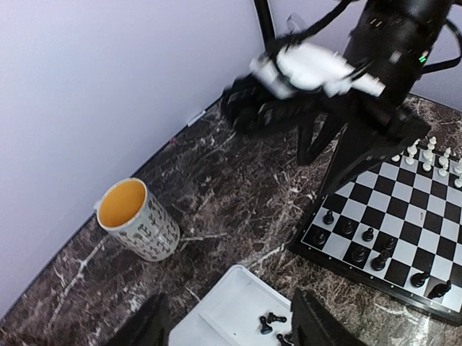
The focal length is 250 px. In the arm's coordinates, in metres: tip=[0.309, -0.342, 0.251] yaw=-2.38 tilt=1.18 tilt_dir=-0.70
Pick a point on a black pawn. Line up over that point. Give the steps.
Black pawn: at (419, 277)
Spot straight below the gripper: (279, 339)
Error right in the image ≈ 0.190 m
Error up in the image ≈ 0.033 m
Image right, in the arm's axes = (cos(yaw), sin(yaw)) = (cos(-2.38), sin(-2.38)) = (-0.724, -0.690)
Image up, in the arm's axes = (-sin(yaw), cos(yaw)) = (0.690, -0.724)
Move = error right × image right + error up × image up = 0.190 × (-0.724, -0.690) + 0.033 × (0.690, -0.724) = (-0.115, -0.155) m
Target = tip + move = (0.309, -0.342) + (-0.115, -0.155) = (0.194, -0.497) m
Distance to move = √((-0.115)² + (-0.155)²) = 0.193 m
Lined up before moving (within 0.02 m)? 0.193 ≥ 0.02, so no
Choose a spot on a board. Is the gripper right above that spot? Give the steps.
Board: at (409, 205)
Spot straight below the gripper: (279, 339)
Error right in the image ≈ 0.224 m
Error up in the image ≈ 0.145 m
Image right, in the arm's axes = (cos(yaw), sin(yaw)) = (cos(-2.38), sin(-2.38)) = (-0.724, -0.690)
Image up, in the arm's axes = (-sin(yaw), cos(yaw)) = (0.690, -0.724)
Move = error right × image right + error up × image up = 0.224 × (-0.724, -0.690) + 0.145 × (0.690, -0.724) = (-0.062, -0.260) m
Target = tip + move = (0.309, -0.342) + (-0.062, -0.260) = (0.247, -0.602) m
Distance to move = √((-0.062)² + (-0.260)²) = 0.267 m
Lined up (within 0.02 m)? 0.267 ≥ 0.02, so no
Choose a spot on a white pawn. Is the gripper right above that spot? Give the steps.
White pawn: at (429, 153)
Spot straight below the gripper: (279, 339)
Error right in the image ≈ 0.309 m
Error up in the image ≈ 0.225 m
Image right, in the arm's axes = (cos(yaw), sin(yaw)) = (cos(-2.38), sin(-2.38)) = (-0.724, -0.690)
Image up, in the arm's axes = (-sin(yaw), cos(yaw)) = (0.690, -0.724)
Move = error right × image right + error up × image up = 0.309 × (-0.724, -0.690) + 0.225 × (0.690, -0.724) = (-0.068, -0.376) m
Target = tip + move = (0.309, -0.342) + (-0.068, -0.376) = (0.241, -0.718) m
Distance to move = √((-0.068)² + (-0.376)²) = 0.382 m
Lined up (within 0.02 m)? 0.382 ≥ 0.02, so no
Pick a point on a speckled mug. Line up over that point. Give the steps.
Speckled mug: at (137, 231)
Spot straight below the gripper: (279, 339)
Error right in the image ≈ -0.162 m
Error up in the image ≈ 0.134 m
Image right, in the arm's axes = (cos(yaw), sin(yaw)) = (cos(-2.38), sin(-2.38)) = (-0.724, -0.690)
Image up, in the arm's axes = (-sin(yaw), cos(yaw)) = (0.690, -0.724)
Move = error right × image right + error up × image up = -0.162 × (-0.724, -0.690) + 0.134 × (0.690, -0.724) = (0.210, 0.015) m
Target = tip + move = (0.309, -0.342) + (0.210, 0.015) = (0.519, -0.327) m
Distance to move = √(0.210² + 0.015²) = 0.211 m
Lined up before moving (within 0.02 m)? 0.211 ≥ 0.02, so no
